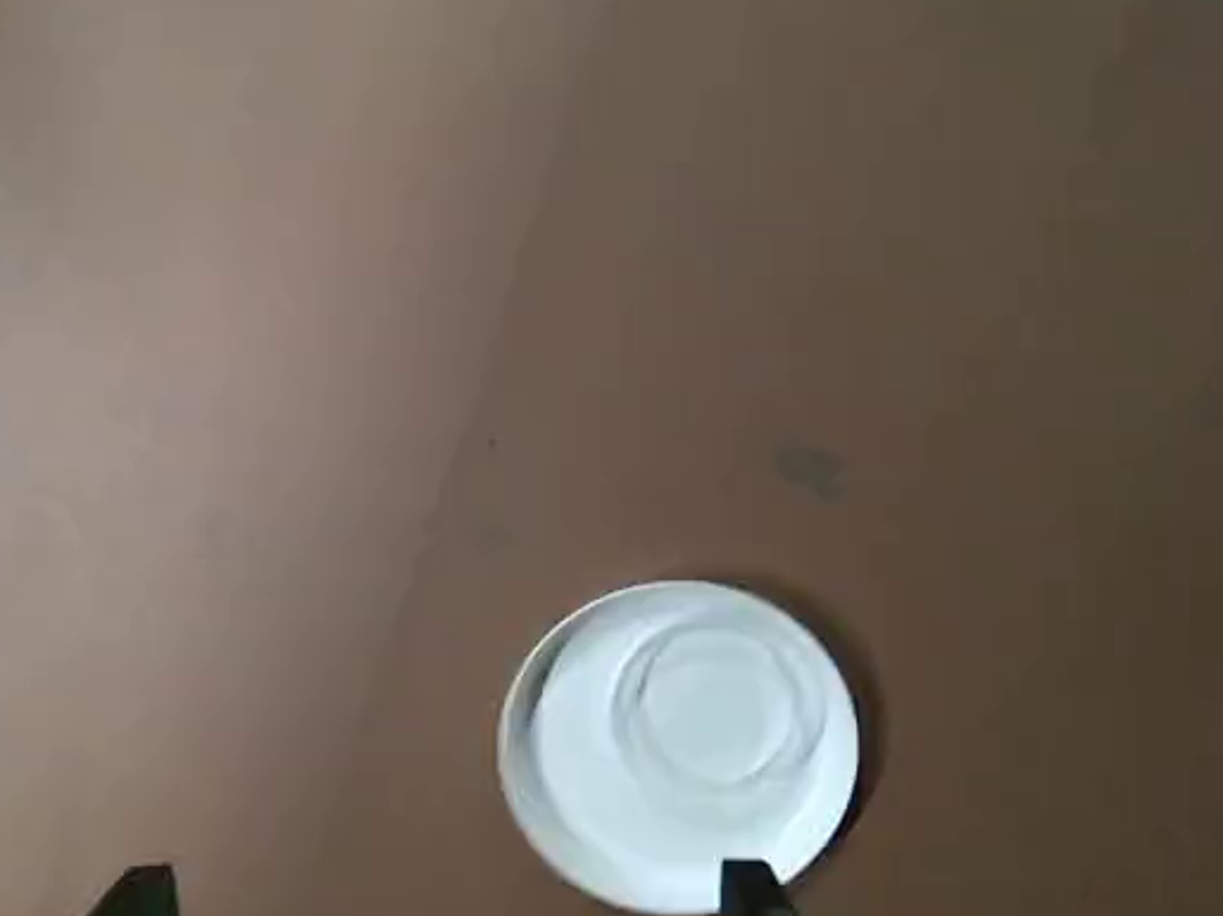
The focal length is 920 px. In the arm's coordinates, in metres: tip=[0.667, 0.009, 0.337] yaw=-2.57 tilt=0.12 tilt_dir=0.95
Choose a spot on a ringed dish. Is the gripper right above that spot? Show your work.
Ringed dish: pixel (679, 743)
Where the gripper would land: (564, 549)
Error right in the picture: about 0.062 m
Error up in the picture: about -0.105 m
Picture right, in the arm's axes = (cos(yaw), sin(yaw)) = (cos(-2.57), sin(-2.57)) = (-0.841, -0.541)
Picture up, in the arm's axes = (-sin(yaw), cos(yaw)) = (0.541, -0.841)
Move = error right * picture right + error up * picture up = 0.062 * (-0.841, -0.541) + (-0.105) * (0.541, -0.841) = (-0.109, 0.055) m
New position = tip + move = (0.667, 0.009) + (-0.109, 0.055) = (0.558, 0.064) m
Distance to move = sqrt((-0.109)^2 + 0.055^2) = 0.122 m
Lined up (within 0.02 m)? 0.122 >= 0.02, so no
